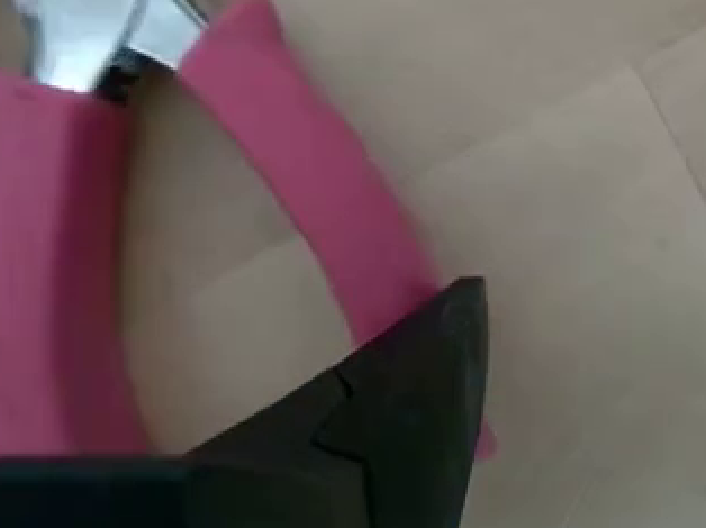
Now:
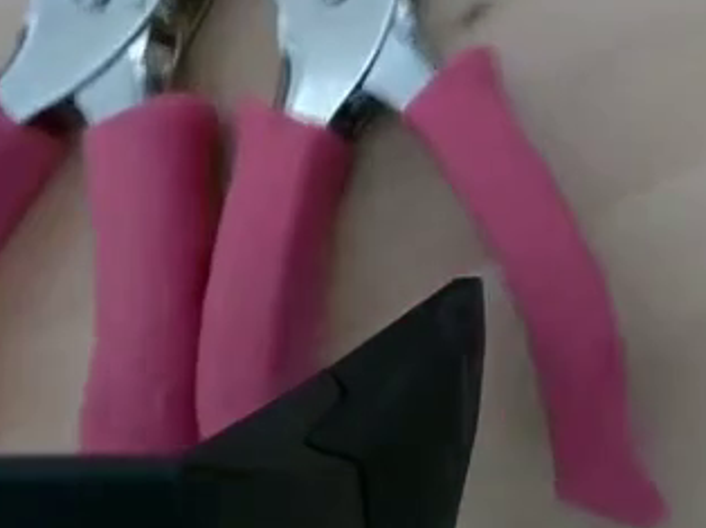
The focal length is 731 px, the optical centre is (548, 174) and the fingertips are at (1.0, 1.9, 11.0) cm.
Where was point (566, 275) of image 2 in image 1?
[385, 247]
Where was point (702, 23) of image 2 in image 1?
out of view
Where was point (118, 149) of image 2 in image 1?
out of view
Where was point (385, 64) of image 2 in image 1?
[152, 21]
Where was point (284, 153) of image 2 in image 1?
[41, 117]
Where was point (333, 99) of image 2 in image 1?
[94, 61]
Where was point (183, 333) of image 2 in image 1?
out of view
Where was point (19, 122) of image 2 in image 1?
out of view
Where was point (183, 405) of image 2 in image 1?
out of view
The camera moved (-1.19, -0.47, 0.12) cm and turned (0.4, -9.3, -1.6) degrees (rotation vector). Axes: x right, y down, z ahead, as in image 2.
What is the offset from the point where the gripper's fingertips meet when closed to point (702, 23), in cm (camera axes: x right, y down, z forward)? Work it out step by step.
In image 1: out of view, so can't triangulate
Depth ≈ 12.5 cm
Right of the camera = (x - centre x) × depth / focal length = (702 - 548) × 12.5 / 731 = 2.6 cm
Down from the camera = (y - centre y) × depth / focal length = (23 - 174) × 12.5 / 731 = -2.6 cm
From the fingertips = (right, down, depth) - fingertips = (2.6, -2.6, 12.5) - (1.0, 1.9, 11.0) = (1.6, -4.5, 1.5) cm
Would closing now pinch that exact spot? no
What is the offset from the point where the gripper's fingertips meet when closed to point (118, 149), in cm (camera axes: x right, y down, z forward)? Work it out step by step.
In image 1: out of view, so can't triangulate
Depth ≈ 10.8 cm
Right of the camera = (x - centre x) × depth / focal length = (118 - 548) × 10.8 / 731 = -6.4 cm
Down from the camera = (y - centre y) × depth / focal length = (149 - 174) × 10.8 / 731 = -0.4 cm
From the fingertips = (right, down, depth) - fingertips = (-6.4, -0.4, 10.8) - (1.0, 1.9, 11.0) = (-7.4, -2.3, -0.2) cm
Would closing now pinch that exact spot? no
